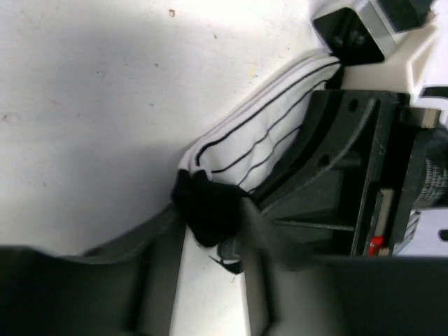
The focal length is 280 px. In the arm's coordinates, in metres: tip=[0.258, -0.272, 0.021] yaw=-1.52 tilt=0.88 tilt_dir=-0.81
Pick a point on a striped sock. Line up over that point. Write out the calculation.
Striped sock: at (266, 134)
Spot straight below the gripper: (212, 202)
Error right in the picture ≈ 0.049 m
Error up in the picture ≈ 0.031 m
Picture right, in the arm's axes = (cos(yaw), sin(yaw)) = (cos(-1.52), sin(-1.52)) = (0.051, -0.999)
Picture up, in the arm's axes = (-sin(yaw), cos(yaw)) = (0.999, 0.051)
Move = error right × picture right + error up × picture up = 0.049 × (0.051, -0.999) + 0.031 × (0.999, 0.051) = (0.033, -0.047) m
Target = tip + move = (0.258, -0.272) + (0.033, -0.047) = (0.291, -0.319) m
Length of the move = √(0.033² + (-0.047)²) = 0.057 m
Lined up to begin with (within 0.02 m)? 0.057 ≥ 0.02, so no
